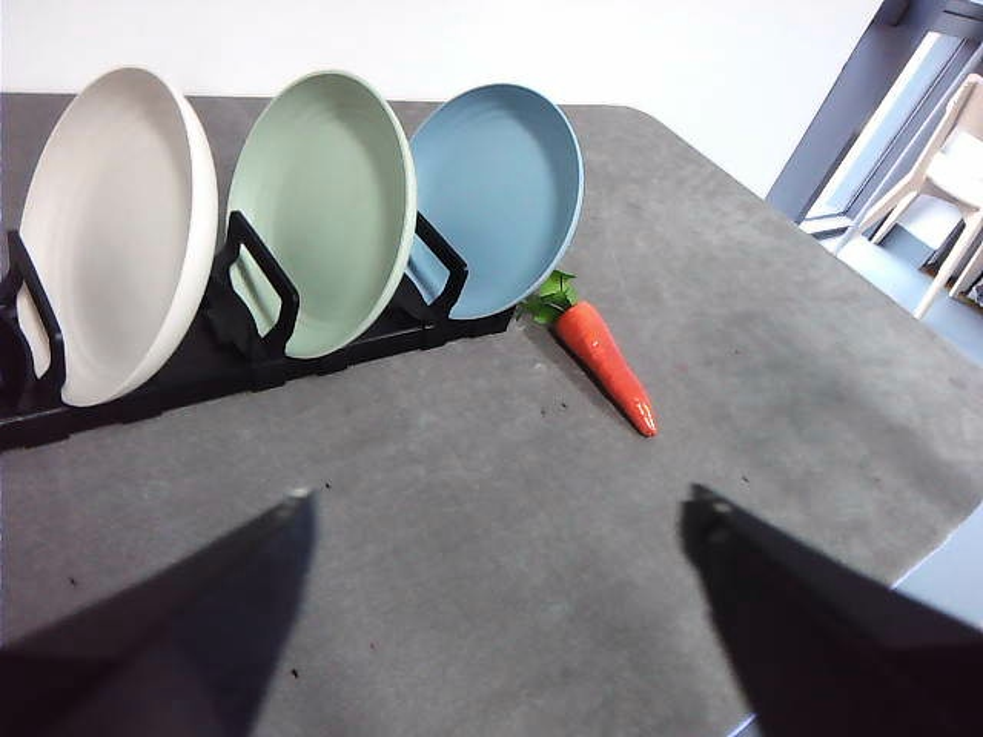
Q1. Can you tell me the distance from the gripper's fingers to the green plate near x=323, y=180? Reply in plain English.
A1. Straight-line range from the fingertips to the green plate near x=323, y=180: 43.7 centimeters.

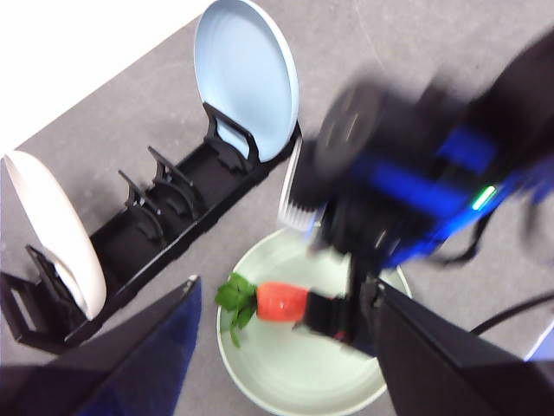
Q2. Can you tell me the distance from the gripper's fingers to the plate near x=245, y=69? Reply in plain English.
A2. Straight-line range from the fingertips to the plate near x=245, y=69: 43.0 centimeters.

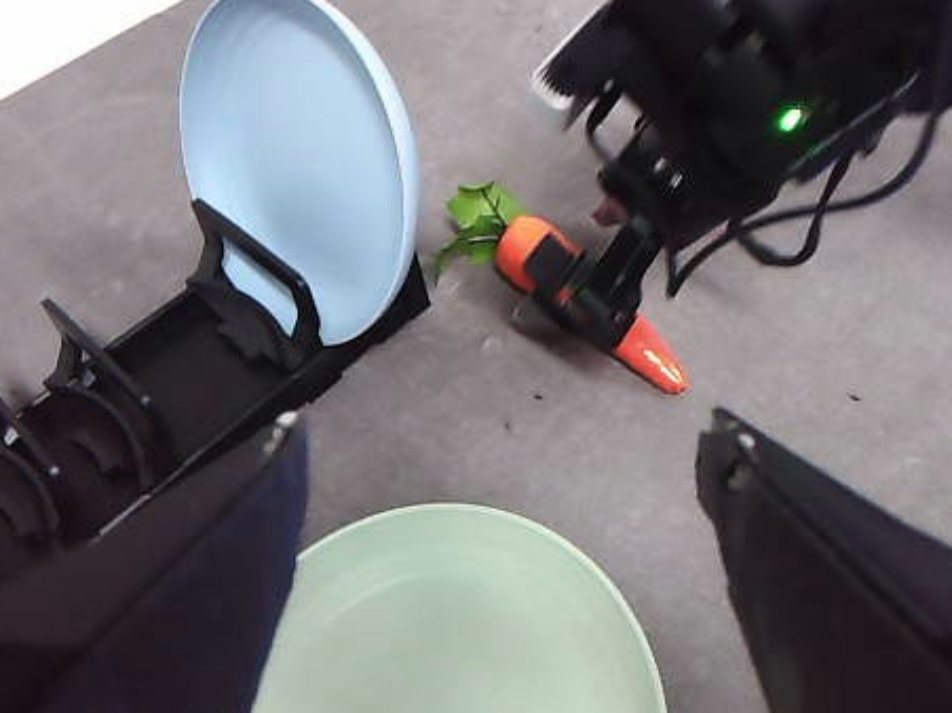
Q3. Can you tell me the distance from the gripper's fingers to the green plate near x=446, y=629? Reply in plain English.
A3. Straight-line range from the fingertips to the green plate near x=446, y=629: 34.1 centimeters.

